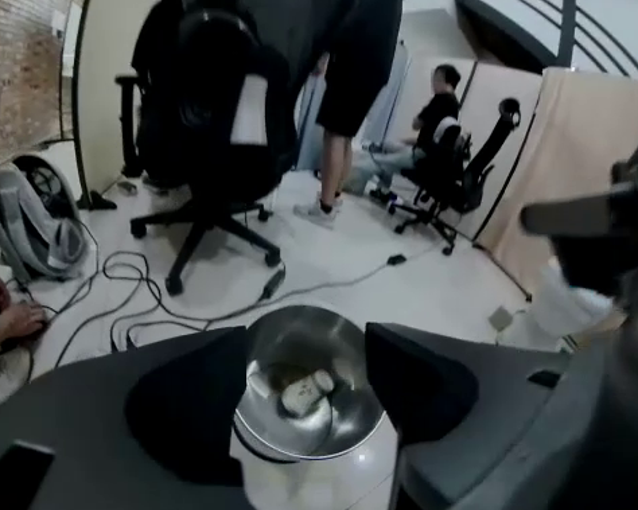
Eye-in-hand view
office chair pixel: <230, 82>
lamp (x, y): not in the image
nearer the camera, pixel <482, 279> or pixel <370, 261>: pixel <370, 261>
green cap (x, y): not in view
